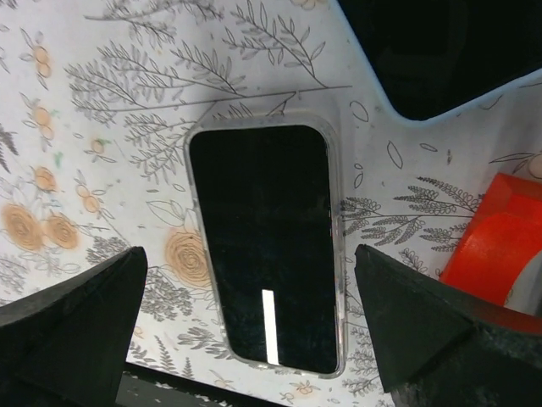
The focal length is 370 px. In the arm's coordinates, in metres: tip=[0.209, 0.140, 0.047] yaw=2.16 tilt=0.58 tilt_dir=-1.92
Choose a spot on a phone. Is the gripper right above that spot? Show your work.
Phone: at (262, 173)
Spot straight below the gripper: (278, 214)
Gap right in the picture: about -0.009 m
Gap up in the picture: about 0.021 m
Picture right, in the arm's axes = (cos(yaw), sin(yaw)) = (cos(2.16), sin(2.16)) = (-0.556, 0.831)
Picture up, in the arm's axes = (-sin(yaw), cos(yaw)) = (-0.831, -0.556)
Move = gap right * picture right + gap up * picture up = -0.009 * (-0.556, 0.831) + 0.021 * (-0.831, -0.556) = (-0.012, -0.019) m
Goal = tip + move = (0.209, 0.140) + (-0.012, -0.019) = (0.197, 0.121) m
Distance to move = sqrt((-0.012)^2 + (-0.019)^2) = 0.022 m
Lined up (within 0.02 m)? 0.022 >= 0.02, so no
